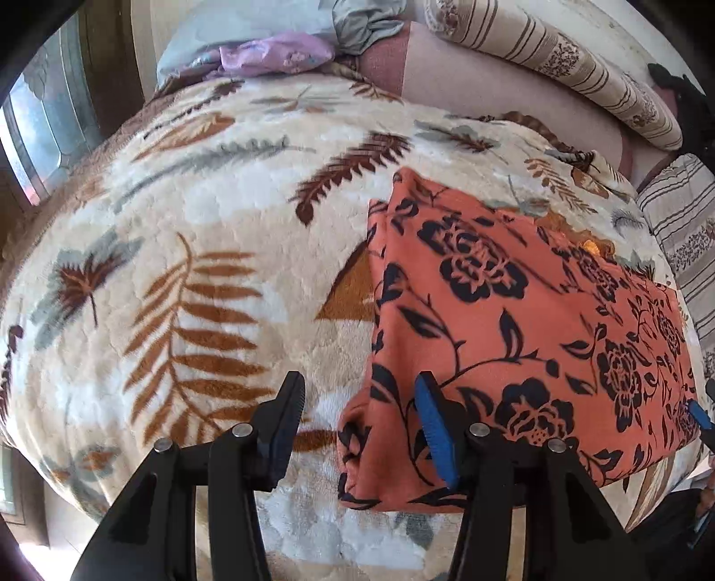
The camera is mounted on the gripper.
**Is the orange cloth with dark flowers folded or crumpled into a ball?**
Folded, lying fairly flat

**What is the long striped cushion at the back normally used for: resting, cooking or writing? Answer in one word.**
Resting

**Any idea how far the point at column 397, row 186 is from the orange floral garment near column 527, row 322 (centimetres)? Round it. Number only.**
14

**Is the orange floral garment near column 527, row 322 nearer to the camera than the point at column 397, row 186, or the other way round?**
orange floral garment near column 527, row 322

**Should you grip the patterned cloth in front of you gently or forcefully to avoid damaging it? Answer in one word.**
Gently

